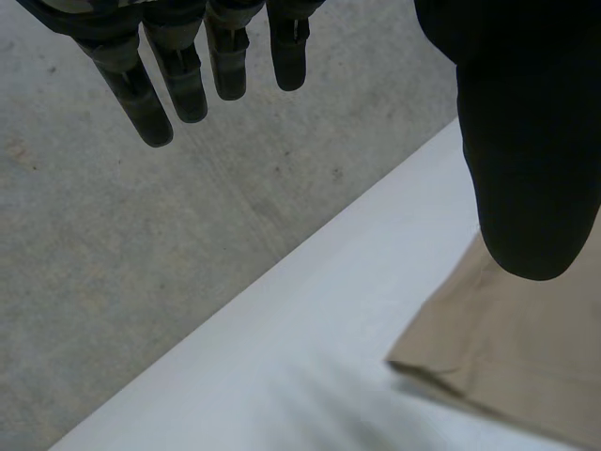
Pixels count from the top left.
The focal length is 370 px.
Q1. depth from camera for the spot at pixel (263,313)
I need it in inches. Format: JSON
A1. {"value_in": 22.0}

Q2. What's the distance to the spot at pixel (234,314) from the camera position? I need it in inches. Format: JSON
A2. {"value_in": 24.9}

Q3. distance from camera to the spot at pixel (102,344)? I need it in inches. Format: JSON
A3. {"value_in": 24.5}

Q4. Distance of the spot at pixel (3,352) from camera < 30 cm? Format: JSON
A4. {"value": false}

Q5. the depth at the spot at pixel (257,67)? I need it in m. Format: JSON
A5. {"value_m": 0.730}

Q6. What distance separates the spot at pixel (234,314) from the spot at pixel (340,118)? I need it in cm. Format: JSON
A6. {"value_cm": 47.0}

